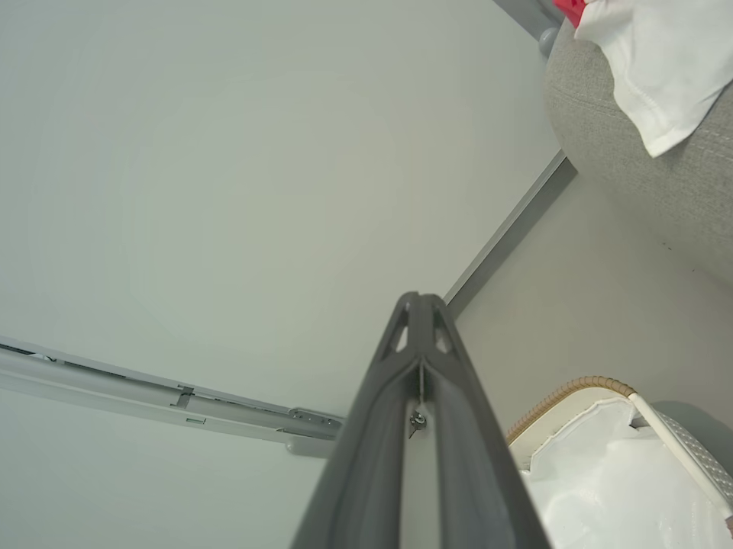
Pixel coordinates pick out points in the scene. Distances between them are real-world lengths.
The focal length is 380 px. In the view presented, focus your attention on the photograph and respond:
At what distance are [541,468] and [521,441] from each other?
0.130 ft

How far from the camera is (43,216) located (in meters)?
0.582

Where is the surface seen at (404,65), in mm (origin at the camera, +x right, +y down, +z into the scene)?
(55, -303, 534)

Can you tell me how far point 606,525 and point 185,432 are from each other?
0.730m

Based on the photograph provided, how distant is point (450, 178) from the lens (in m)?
0.640

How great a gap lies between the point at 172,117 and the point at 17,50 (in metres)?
0.188

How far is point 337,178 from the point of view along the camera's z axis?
61.2cm

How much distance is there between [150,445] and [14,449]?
199 mm

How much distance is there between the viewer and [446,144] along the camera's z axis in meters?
0.608

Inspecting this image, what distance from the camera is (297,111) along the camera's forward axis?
0.554 metres

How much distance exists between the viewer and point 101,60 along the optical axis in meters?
0.498

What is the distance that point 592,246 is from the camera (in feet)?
1.891

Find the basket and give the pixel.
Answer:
(714, 481)

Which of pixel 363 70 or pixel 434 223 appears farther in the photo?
pixel 434 223

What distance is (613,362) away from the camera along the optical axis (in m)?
0.464

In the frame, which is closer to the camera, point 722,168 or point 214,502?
point 722,168

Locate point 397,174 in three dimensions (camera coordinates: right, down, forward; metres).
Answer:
(0.053, -0.167, 0.621)

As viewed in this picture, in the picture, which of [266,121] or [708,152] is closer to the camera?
[708,152]
